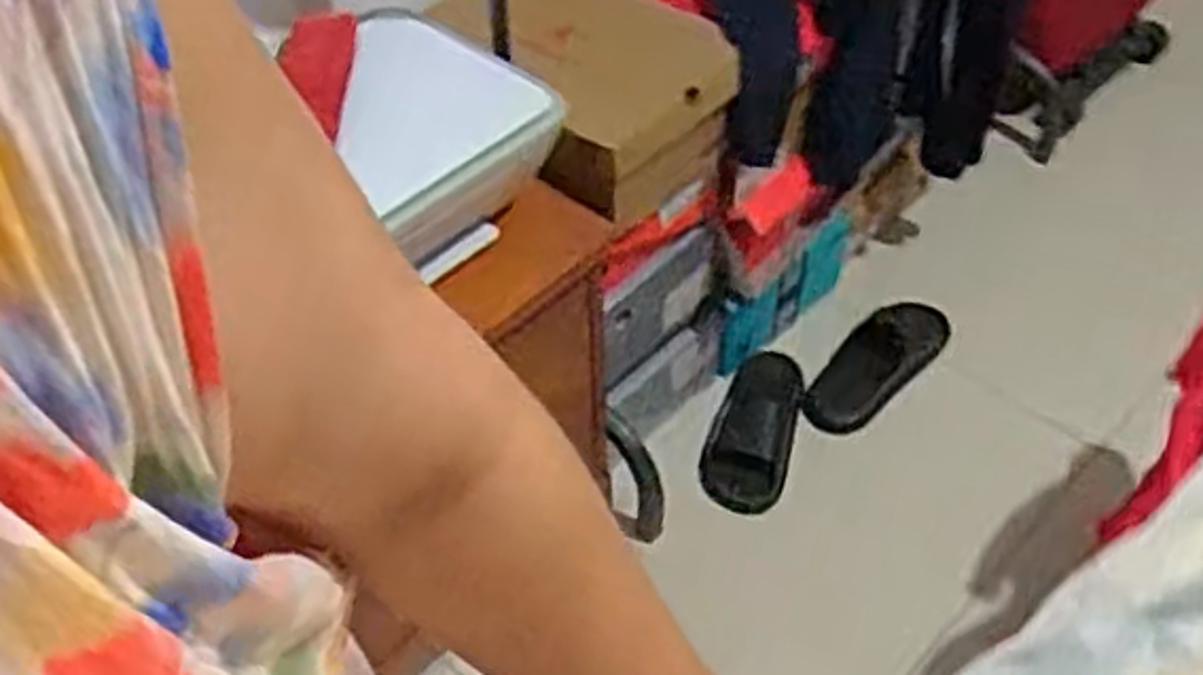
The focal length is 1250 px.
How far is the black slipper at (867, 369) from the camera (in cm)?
172.1
